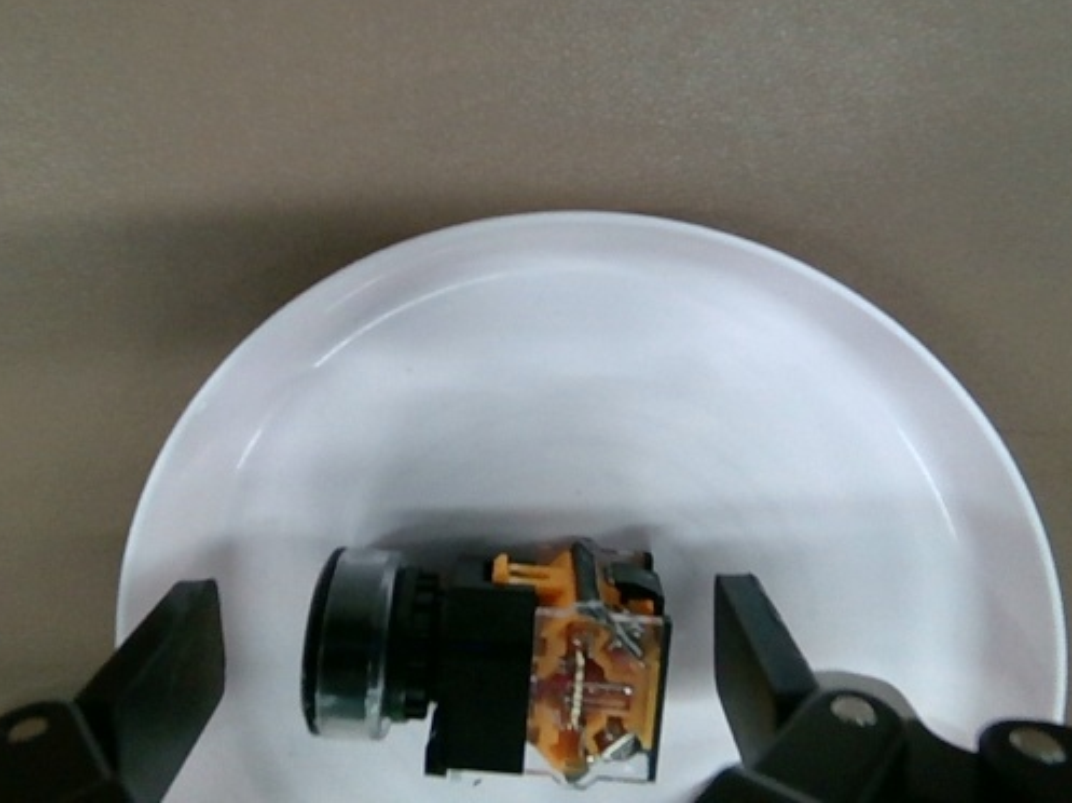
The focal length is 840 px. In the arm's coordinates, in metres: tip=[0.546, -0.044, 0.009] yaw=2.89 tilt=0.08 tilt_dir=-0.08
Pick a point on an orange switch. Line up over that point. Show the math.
Orange switch: at (499, 663)
Spot straight below the gripper: (467, 592)
Gap right in the image ≈ 0.007 m
Gap up in the image ≈ -0.007 m
Image right, in the arm's axes = (cos(yaw), sin(yaw)) = (cos(2.89), sin(2.89)) = (-0.969, 0.249)
Image up, in the arm's axes = (-sin(yaw), cos(yaw)) = (-0.249, -0.969)
Move = gap right × image right + gap up × image up = 0.007 × (-0.969, 0.249) + (-0.007) × (-0.249, -0.969) = (-0.005, 0.009) m
Goal = tip + move = (0.546, -0.044) + (-0.005, 0.009) = (0.541, -0.035) m
Length of the move = √((-0.005)² + 0.009²) = 0.010 m
Lined up before moving (within 0.02 m)? 0.010 < 0.02, so yes
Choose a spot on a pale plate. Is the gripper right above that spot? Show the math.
Pale plate: at (689, 393)
Spot straight below the gripper: (467, 592)
Gap right in the image ≈ 0.044 m
Gap up in the image ≈ 0.036 m
Image right, in the arm's axes = (cos(yaw), sin(yaw)) = (cos(2.89), sin(2.89)) = (-0.969, 0.249)
Image up, in the arm's axes = (-sin(yaw), cos(yaw)) = (-0.249, -0.969)
Move = gap right × image right + gap up × image up = 0.044 × (-0.969, 0.249) + 0.036 × (-0.249, -0.969) = (-0.052, -0.024) m
Goal = tip + move = (0.546, -0.044) + (-0.052, -0.024) = (0.494, -0.068) m
Length of the move = √((-0.052)² + (-0.024)²) = 0.057 m
Lined up (within 0.02 m)? 0.057 ≥ 0.02, so no
